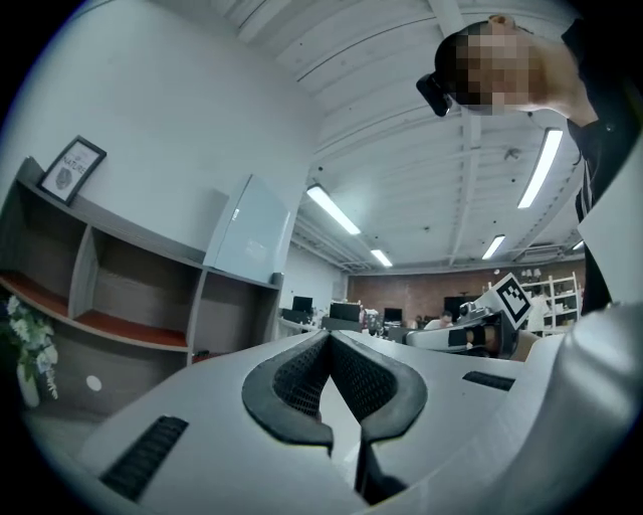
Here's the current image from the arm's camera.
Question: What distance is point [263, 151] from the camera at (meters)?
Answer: 0.64 m

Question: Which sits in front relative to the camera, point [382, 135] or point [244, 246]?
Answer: Point [244, 246]

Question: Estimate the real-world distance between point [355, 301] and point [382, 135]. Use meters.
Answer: 4.87 m

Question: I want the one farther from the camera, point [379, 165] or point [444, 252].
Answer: Point [444, 252]

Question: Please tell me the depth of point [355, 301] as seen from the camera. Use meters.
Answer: 5.21 m

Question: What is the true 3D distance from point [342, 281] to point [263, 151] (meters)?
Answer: 4.64 m

